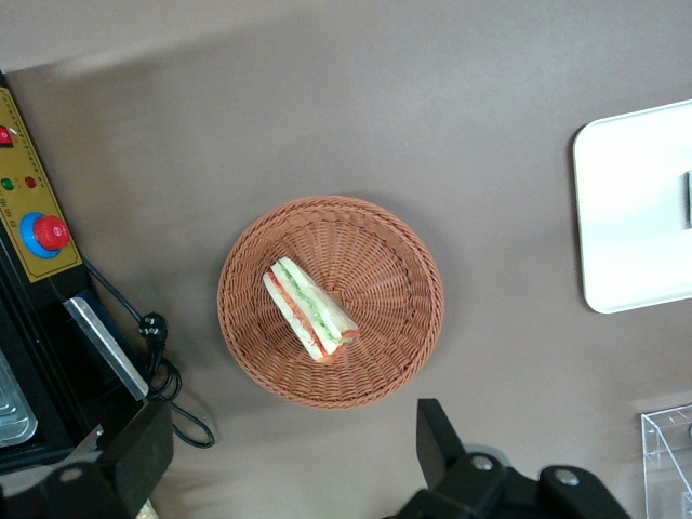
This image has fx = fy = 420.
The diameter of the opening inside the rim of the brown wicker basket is 11 inches.
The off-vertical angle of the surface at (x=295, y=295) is 44 deg.
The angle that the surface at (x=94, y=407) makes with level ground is 88 deg.
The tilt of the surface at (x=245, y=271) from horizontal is 56 deg.
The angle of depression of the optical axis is 76 deg.
